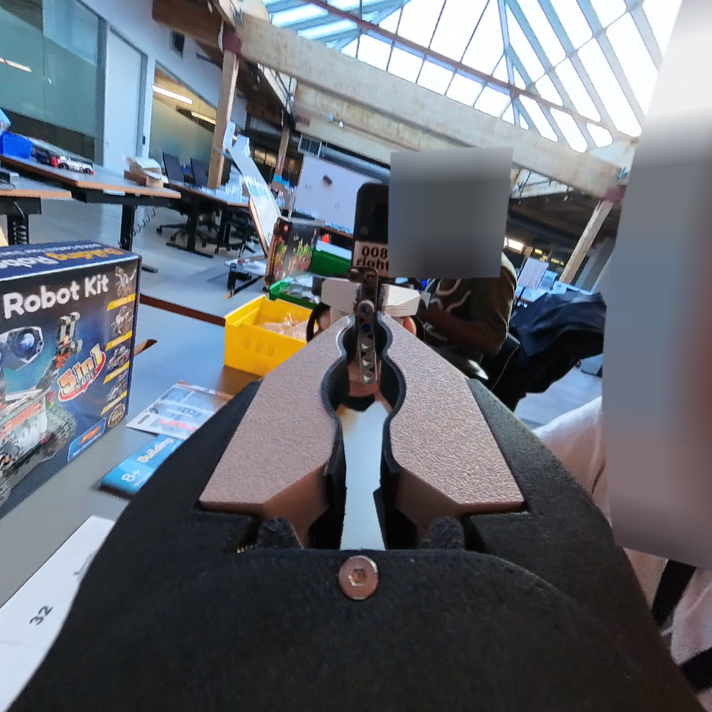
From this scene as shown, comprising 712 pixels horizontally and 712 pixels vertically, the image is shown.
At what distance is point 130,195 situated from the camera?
96.50 inches

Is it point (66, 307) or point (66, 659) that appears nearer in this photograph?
point (66, 659)

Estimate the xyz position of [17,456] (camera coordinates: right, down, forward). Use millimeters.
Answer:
(-292, 87, 301)

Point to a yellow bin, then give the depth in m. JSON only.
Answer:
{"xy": [265, 336], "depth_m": 0.619}

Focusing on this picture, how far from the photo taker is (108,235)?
12.412 ft

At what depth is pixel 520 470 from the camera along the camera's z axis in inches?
2.73

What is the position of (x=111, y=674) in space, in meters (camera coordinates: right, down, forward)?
(-0.031, 0.040, 0.044)

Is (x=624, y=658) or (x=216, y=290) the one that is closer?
(x=624, y=658)

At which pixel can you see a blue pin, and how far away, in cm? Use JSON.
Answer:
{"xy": [365, 329], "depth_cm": 14.7}

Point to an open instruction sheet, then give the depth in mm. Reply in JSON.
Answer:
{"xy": [30, 617], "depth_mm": 259}

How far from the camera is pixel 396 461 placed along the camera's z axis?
0.238ft

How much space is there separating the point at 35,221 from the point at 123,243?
1425mm

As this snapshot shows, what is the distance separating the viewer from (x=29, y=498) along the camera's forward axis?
337 mm

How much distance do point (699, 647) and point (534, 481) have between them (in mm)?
335

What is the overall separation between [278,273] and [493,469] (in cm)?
122.4

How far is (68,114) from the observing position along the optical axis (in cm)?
440.1

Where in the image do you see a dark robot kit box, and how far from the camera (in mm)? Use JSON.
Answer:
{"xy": [48, 349], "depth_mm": 295}

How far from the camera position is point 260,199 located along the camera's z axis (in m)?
1.369

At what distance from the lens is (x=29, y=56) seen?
148.22 inches

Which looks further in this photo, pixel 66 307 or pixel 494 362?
pixel 494 362

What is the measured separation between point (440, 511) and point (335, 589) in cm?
2.5
